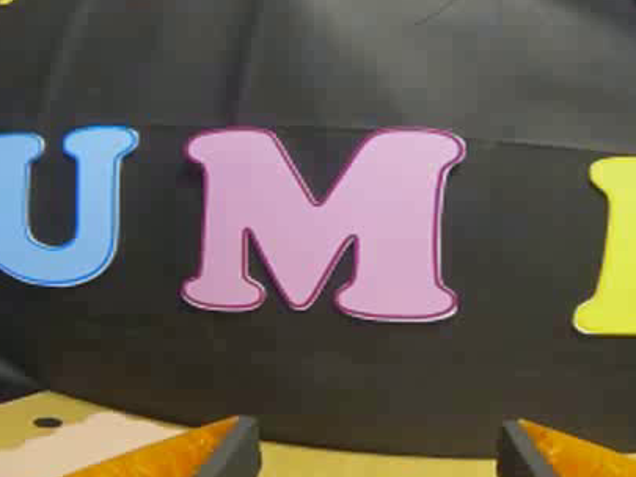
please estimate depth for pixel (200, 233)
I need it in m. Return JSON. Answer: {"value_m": 0.645}
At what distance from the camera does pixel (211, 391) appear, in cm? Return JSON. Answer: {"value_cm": 67.8}
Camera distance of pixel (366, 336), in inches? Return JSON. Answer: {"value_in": 24.2}
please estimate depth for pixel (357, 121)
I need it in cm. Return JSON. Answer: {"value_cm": 61.0}
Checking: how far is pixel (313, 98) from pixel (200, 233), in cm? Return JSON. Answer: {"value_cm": 24.5}
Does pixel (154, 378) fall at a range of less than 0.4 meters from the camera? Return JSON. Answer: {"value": false}
